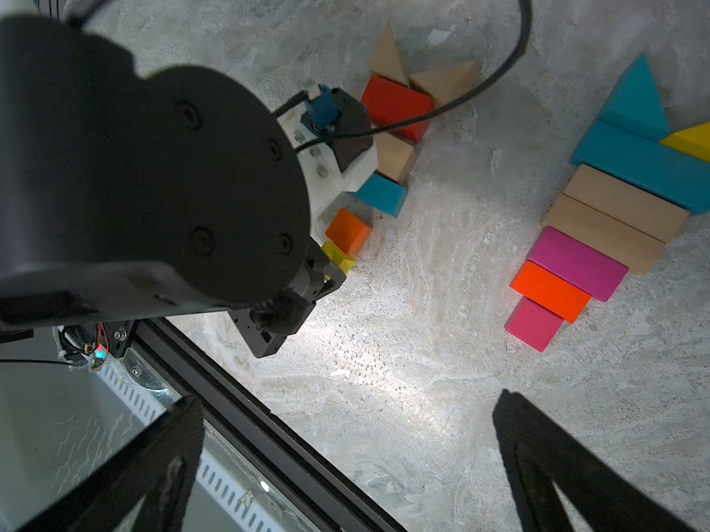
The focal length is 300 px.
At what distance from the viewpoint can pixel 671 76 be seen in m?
0.24

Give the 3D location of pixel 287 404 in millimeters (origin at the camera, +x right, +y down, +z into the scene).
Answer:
(-73, 139, 319)

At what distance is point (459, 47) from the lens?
280 mm

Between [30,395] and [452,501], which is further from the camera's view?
[30,395]

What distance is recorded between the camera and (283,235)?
0.11 metres

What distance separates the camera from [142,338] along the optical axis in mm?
385

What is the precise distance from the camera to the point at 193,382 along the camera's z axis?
0.36m

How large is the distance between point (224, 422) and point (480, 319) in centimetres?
30.4

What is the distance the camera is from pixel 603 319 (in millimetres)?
247

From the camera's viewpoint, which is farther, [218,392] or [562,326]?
[218,392]

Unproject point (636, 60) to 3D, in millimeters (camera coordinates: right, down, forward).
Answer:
(203, -139, 223)

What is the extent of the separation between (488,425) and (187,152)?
0.29 m

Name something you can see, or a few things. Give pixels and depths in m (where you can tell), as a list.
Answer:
- teal wedge (639,102): 0.219 m
- tan wedge (387,58): 0.276 m
- orange bar (551,290): 0.244 m
- yellow cube (339,258)
- magenta bar (577,263): 0.239 m
- tan cube (395,156): 0.267 m

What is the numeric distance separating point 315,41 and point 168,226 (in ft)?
1.07

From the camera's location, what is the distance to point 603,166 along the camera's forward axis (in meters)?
0.23

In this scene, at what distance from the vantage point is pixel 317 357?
1.017ft

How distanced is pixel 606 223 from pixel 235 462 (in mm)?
417

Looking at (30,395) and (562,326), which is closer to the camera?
(562,326)
